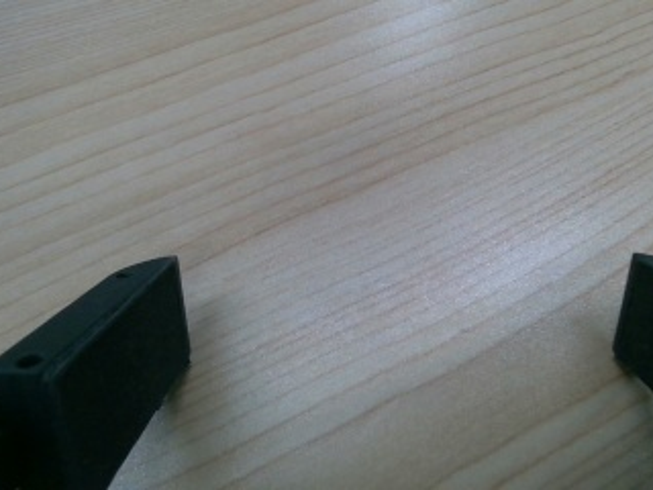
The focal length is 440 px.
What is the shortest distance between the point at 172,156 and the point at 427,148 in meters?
0.069

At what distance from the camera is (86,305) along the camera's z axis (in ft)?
0.221

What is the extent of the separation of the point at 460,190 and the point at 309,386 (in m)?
0.061

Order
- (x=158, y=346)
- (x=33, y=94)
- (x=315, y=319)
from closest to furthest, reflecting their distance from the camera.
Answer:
1. (x=158, y=346)
2. (x=315, y=319)
3. (x=33, y=94)

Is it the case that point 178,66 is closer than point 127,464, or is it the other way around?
point 127,464

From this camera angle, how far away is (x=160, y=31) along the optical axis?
14.6cm

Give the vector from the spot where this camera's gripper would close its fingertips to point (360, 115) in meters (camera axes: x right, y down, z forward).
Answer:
(-0.007, -0.044, 0.013)

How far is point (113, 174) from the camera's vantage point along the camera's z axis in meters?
0.122

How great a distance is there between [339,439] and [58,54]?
0.469ft

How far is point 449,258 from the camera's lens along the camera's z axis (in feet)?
0.343

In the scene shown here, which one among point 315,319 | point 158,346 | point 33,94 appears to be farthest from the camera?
point 33,94

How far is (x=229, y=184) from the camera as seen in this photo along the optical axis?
11.8cm

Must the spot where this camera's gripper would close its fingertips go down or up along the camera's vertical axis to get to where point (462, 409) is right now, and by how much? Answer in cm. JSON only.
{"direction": "down", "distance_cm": 2.6}

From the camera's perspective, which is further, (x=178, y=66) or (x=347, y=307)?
(x=178, y=66)

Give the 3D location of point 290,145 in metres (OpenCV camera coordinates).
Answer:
(-0.010, -0.027, 0.122)

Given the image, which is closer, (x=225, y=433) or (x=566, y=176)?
(x=225, y=433)

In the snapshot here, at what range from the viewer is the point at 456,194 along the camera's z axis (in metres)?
0.112

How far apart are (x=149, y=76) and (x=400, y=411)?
0.119 metres

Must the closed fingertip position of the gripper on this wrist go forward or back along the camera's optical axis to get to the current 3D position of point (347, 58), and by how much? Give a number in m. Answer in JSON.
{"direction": "forward", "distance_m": 0.023}

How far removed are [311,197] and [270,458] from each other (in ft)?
0.200

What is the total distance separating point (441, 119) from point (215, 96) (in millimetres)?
66

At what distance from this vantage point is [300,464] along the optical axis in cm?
8.7

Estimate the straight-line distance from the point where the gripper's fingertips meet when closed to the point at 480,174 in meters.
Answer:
0.036

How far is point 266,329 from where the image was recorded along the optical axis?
10.0cm

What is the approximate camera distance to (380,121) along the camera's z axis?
0.124m

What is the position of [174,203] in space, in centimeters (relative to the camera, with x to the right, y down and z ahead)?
(-3.9, -1.1, 11.6)

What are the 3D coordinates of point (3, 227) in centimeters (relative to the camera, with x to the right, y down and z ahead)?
(-8.2, -0.4, 11.6)
